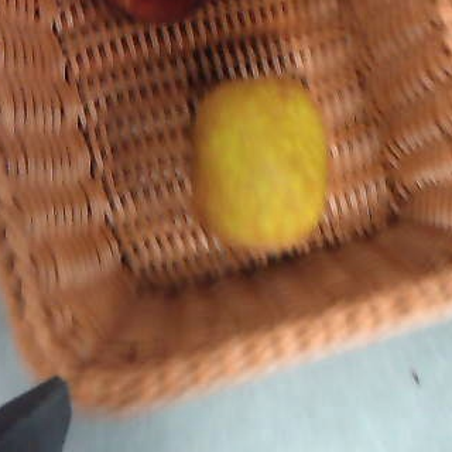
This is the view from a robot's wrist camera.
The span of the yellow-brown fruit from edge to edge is 5.4 cm.
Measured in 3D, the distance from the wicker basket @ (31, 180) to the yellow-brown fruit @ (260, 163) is 8.6 cm.
